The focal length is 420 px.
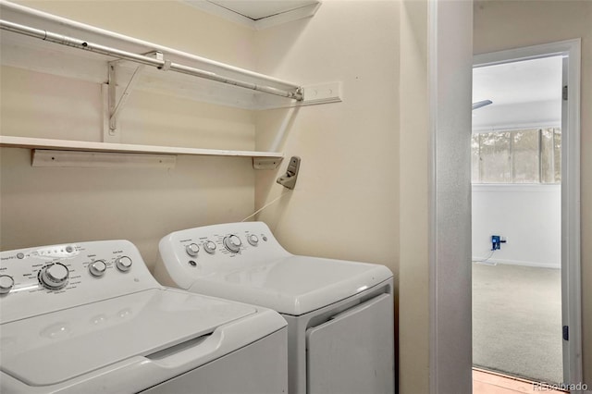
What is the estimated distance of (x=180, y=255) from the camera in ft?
5.05

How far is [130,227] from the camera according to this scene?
65.9 inches

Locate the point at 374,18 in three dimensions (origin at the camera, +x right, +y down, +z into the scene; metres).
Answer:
(0.34, -0.78, 1.82)

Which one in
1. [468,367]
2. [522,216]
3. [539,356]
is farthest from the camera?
[522,216]

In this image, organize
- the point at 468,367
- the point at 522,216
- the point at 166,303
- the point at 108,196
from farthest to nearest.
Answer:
the point at 522,216, the point at 468,367, the point at 108,196, the point at 166,303

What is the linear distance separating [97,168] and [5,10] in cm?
60

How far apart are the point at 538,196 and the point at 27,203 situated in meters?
6.35

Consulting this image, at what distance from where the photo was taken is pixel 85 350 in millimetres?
830

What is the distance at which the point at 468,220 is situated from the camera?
2.04 metres

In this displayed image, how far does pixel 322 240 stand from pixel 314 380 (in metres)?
0.85

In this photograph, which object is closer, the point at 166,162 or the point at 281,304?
the point at 281,304

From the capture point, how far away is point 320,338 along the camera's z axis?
4.00 feet

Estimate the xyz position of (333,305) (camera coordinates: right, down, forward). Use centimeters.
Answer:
(12, 34, 130)

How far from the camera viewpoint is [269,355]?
1.03 m

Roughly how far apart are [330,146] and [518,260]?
537 cm

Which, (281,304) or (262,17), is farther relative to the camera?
(262,17)

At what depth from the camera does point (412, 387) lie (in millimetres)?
1622

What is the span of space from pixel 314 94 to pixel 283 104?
0.63 feet

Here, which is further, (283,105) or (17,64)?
(283,105)

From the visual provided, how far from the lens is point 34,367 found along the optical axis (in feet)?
2.47

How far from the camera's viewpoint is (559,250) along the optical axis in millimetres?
5793

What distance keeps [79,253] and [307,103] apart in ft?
3.95

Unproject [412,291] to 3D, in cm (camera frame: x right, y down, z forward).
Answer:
(45, 37, 162)
